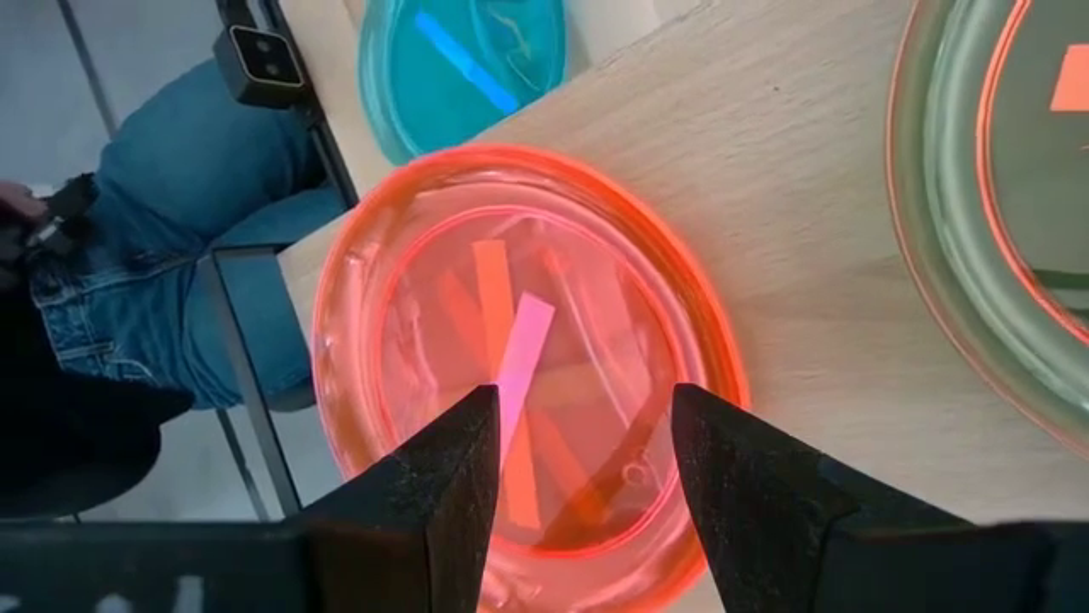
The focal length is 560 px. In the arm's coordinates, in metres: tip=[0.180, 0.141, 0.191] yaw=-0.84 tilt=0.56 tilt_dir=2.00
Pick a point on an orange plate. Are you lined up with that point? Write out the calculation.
Orange plate: at (509, 375)
Going straight down, the gripper lands at: (670, 349)
Error right in the image ≈ -0.053 m
Error up in the image ≈ -0.017 m
Image right, in the arm's axes = (cos(yaw), sin(yaw)) = (cos(-0.84), sin(-0.84)) = (0.667, -0.745)
Image up, in the arm's axes = (-sin(yaw), cos(yaw)) = (0.745, 0.667)
Move = error right * image right + error up * image up = -0.053 * (0.667, -0.745) + (-0.017) * (0.745, 0.667) = (-0.048, 0.028) m
Goal = tip + move = (0.180, 0.141) + (-0.048, 0.028) = (0.132, 0.169) m
Length of the move = sqrt((-0.048)^2 + 0.028^2) = 0.056 m
Lined up (within 0.02 m)? 0.056 >= 0.02, so no
